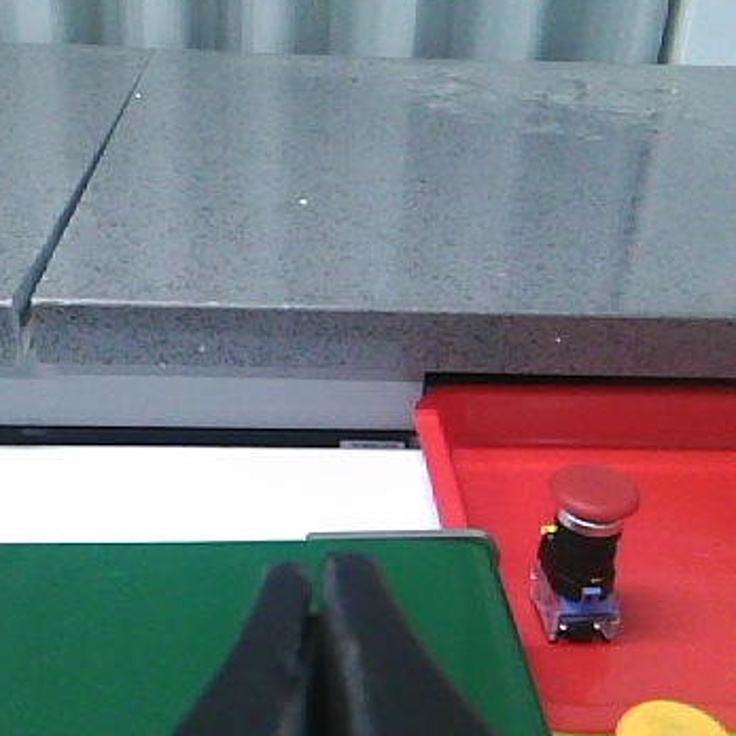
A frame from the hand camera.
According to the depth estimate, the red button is 45.3 cm from the camera.
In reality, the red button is 3.6 cm wide.
